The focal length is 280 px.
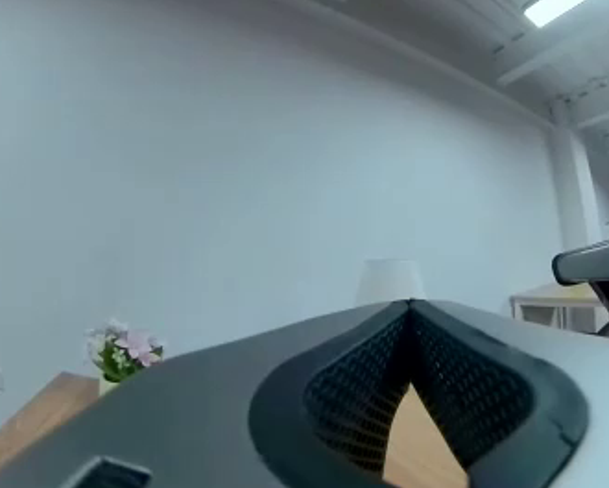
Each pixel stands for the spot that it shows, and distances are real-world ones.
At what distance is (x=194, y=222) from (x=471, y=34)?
2.345 m

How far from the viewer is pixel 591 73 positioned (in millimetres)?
1412

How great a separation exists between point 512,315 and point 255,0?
9.181 ft

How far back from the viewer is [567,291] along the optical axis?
151.9cm

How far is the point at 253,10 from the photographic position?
127.5cm

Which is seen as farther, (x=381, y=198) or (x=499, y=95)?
(x=499, y=95)

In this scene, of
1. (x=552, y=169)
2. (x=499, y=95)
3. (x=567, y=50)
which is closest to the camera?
(x=567, y=50)

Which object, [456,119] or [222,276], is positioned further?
[456,119]

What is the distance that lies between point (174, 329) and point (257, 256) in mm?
473

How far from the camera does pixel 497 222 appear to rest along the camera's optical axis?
1.791 m

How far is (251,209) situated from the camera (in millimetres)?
1333

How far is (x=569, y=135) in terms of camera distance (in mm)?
1942

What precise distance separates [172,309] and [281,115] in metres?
1.007

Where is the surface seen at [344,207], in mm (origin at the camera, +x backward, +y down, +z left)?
(-1454, -181, -198)

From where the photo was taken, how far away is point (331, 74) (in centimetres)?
141.3

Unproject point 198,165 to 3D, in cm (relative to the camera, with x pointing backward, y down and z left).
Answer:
(-126.4, -32.1, 48.4)

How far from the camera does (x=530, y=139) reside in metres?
1.998

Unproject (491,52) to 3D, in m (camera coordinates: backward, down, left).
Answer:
(-1.637, -1.628, -1.551)

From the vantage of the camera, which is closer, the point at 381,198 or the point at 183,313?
the point at 183,313

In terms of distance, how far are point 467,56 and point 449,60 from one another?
0.924 ft

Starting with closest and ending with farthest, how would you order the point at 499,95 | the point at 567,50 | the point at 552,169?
the point at 567,50, the point at 499,95, the point at 552,169

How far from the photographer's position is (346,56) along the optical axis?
1435mm

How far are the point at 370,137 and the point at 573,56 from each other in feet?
7.398
